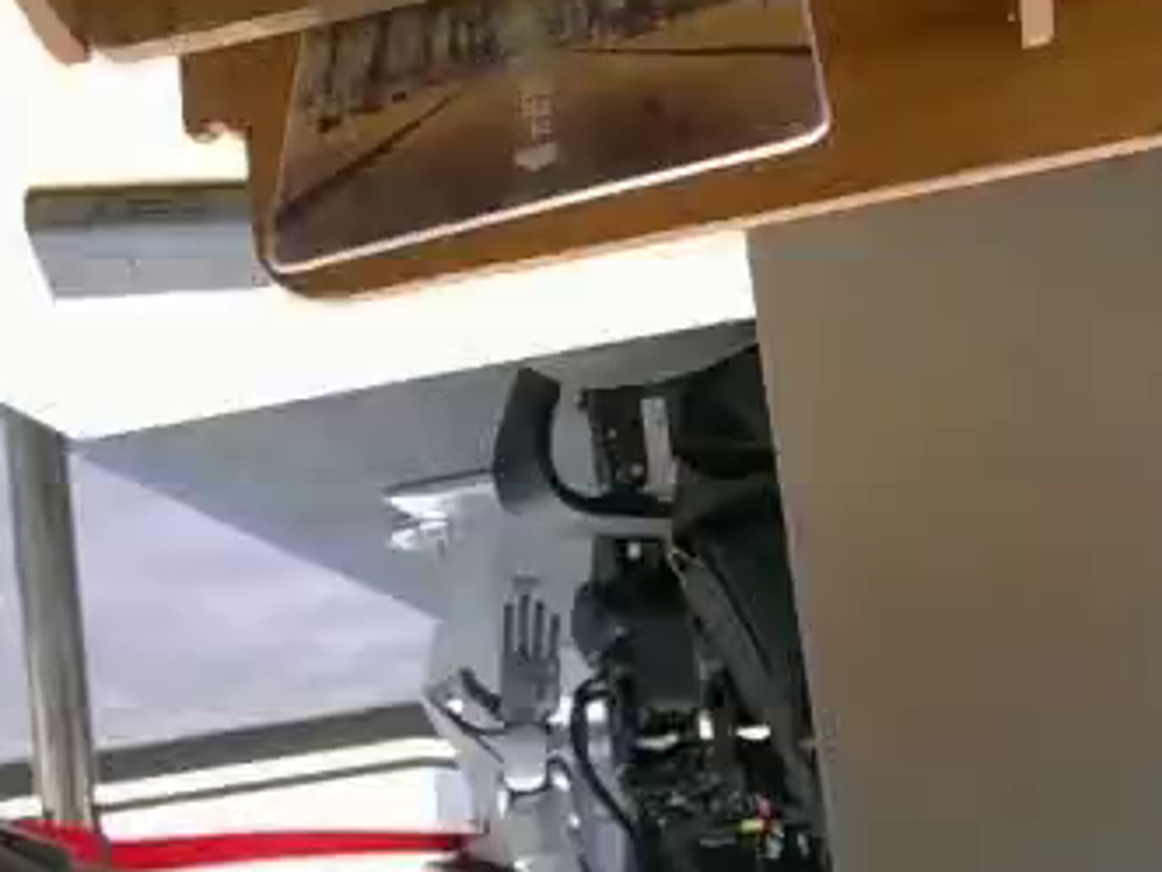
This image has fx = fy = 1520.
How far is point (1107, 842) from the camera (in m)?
0.326
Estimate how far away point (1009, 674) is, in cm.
34.3
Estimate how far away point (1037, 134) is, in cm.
17.1
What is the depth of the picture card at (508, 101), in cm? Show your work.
True size ~ 5.4 cm
Endpoints: (277, 158), (814, 28)
Size in pixels = sqrt((814 - 277)**2 + (158 - 28)**2) = 553 px
Depth = focal length * true size / size in pixels = 1520 * 5.4 / 553 = 14.8 cm
